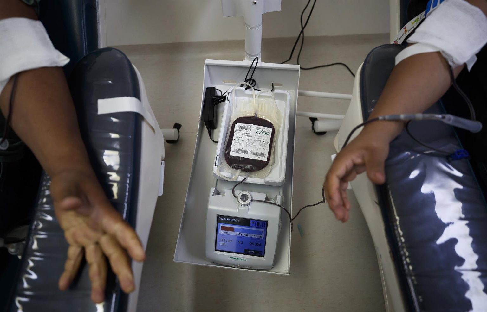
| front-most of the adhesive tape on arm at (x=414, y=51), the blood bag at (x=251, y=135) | The adhesive tape on arm. |
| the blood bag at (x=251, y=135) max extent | 8.7 in. |
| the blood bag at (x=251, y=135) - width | 4.6 in. |
